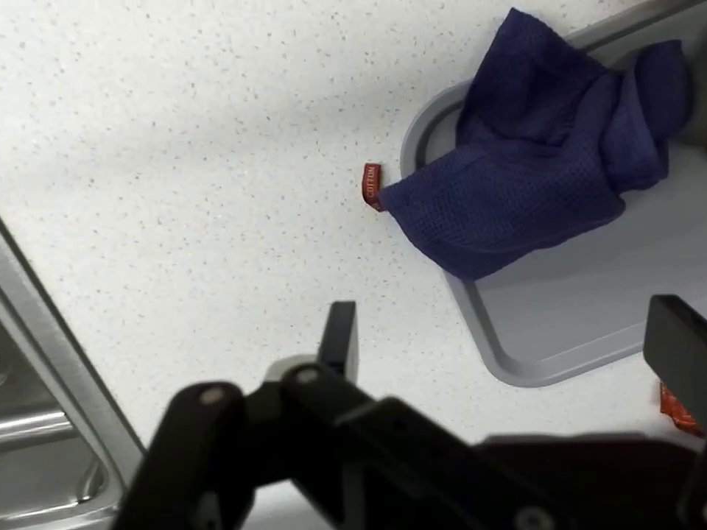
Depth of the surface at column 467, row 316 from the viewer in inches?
18 inches

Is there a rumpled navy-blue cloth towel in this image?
Yes

